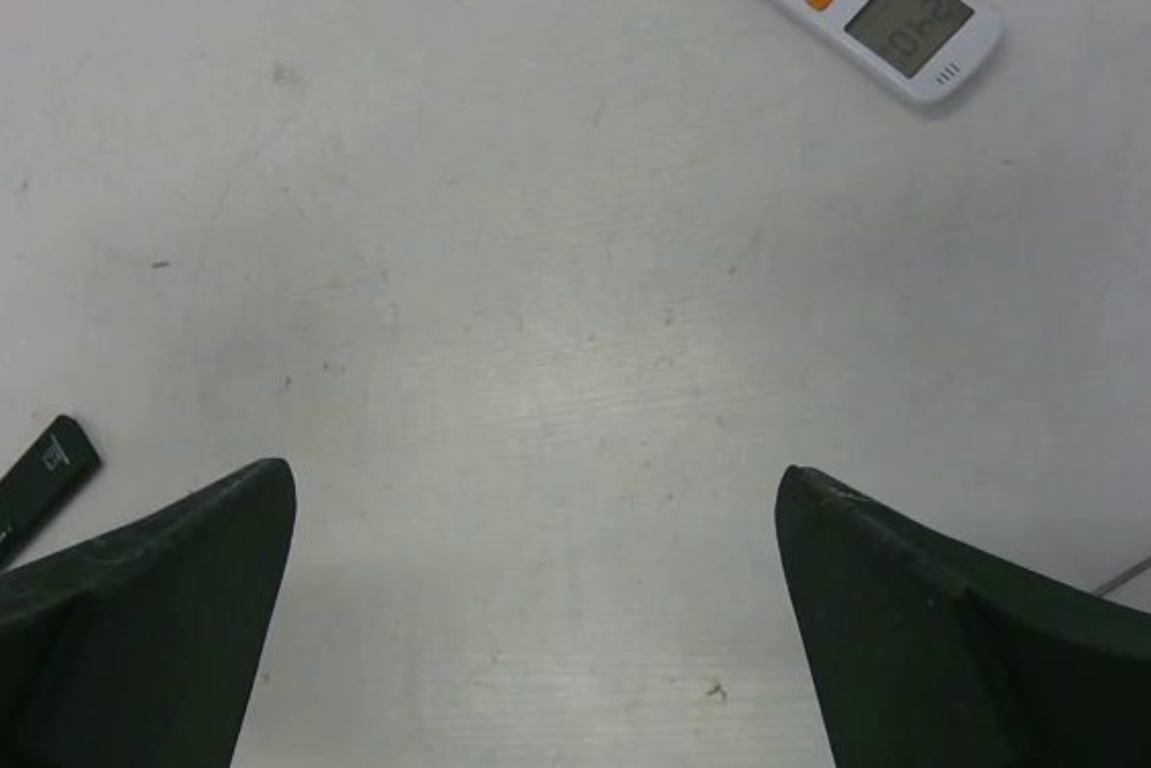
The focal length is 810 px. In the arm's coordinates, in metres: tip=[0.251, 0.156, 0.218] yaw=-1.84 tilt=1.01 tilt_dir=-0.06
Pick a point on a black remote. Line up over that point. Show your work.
Black remote: pixel (7, 506)
Where the gripper would land: (698, 473)
Error right in the image ≈ -0.393 m
Error up in the image ≈ -0.020 m
Image right, in the arm's axes = (cos(yaw), sin(yaw)) = (cos(-1.84), sin(-1.84)) = (-0.266, -0.964)
Image up, in the arm's axes = (-sin(yaw), cos(yaw)) = (0.964, -0.266)
Move = error right × image right + error up × image up = -0.393 × (-0.266, -0.964) + (-0.020) × (0.964, -0.266) = (0.085, 0.384) m
New position = tip + move = (0.251, 0.156) + (0.085, 0.384) = (0.336, 0.540) m
Length of the move = √(0.085² + 0.384²) = 0.393 m
Lined up already (within 0.02 m)? 0.393 ≥ 0.02, so no
